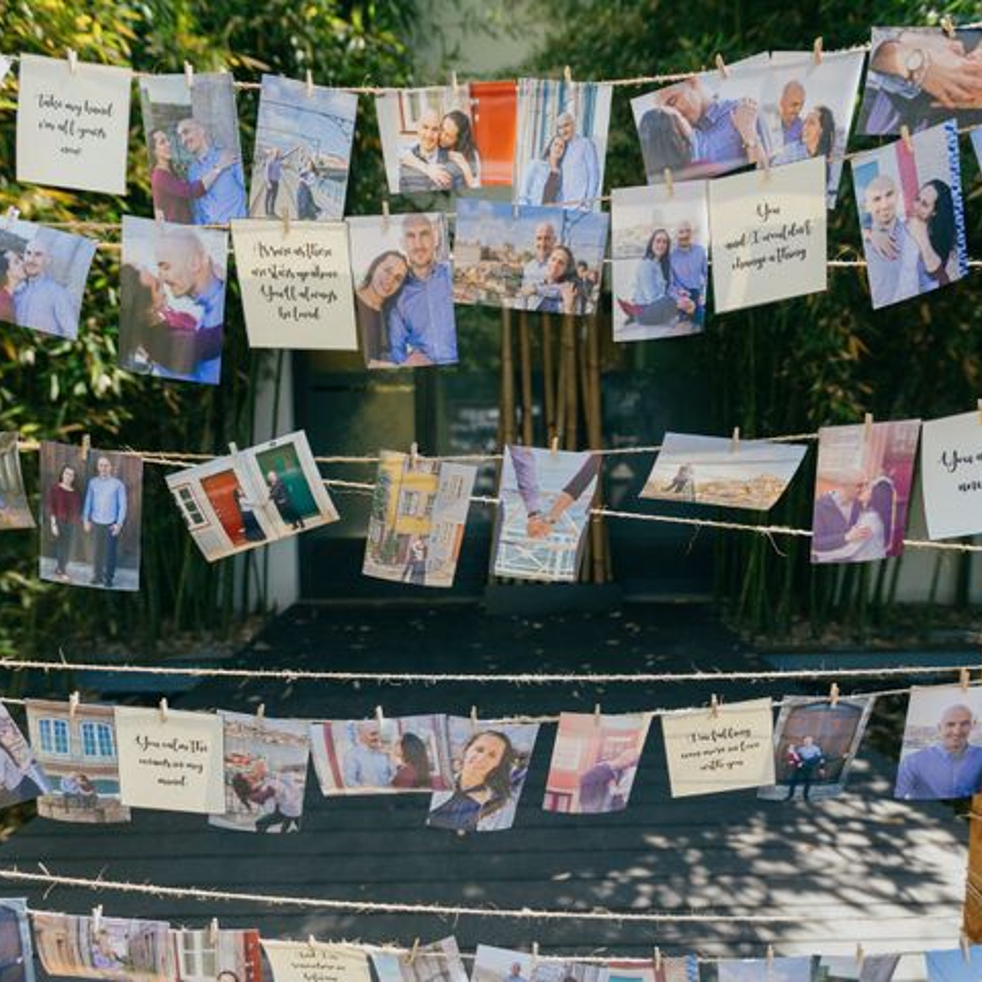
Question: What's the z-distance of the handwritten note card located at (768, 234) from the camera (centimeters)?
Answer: Somewhere near 105 centimeters.

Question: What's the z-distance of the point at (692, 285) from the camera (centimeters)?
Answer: Somewhere near 108 centimeters.

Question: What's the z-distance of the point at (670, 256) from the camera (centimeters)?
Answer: Somewhere near 107 centimeters.

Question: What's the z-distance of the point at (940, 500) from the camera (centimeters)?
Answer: Somewhere near 105 centimeters.

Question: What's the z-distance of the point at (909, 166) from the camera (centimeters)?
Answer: Somewhere near 102 centimeters.

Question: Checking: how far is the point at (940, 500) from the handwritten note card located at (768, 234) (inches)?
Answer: They're about 12 inches apart.

